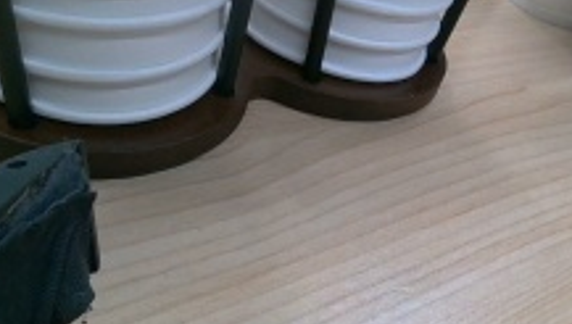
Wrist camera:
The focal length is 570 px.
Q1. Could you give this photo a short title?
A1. White ribbed containers on a tabletop

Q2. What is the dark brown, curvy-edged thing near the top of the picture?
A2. A wooden base or stand

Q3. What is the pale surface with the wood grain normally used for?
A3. It looks like a tabletop, which is normally used for setting things down on.

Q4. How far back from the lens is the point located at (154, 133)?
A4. 7.0 inches

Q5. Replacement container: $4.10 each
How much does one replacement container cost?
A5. $4.10

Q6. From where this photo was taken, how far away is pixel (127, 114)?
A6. 6.7 inches

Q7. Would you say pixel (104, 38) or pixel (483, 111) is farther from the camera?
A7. Pixel (483, 111)

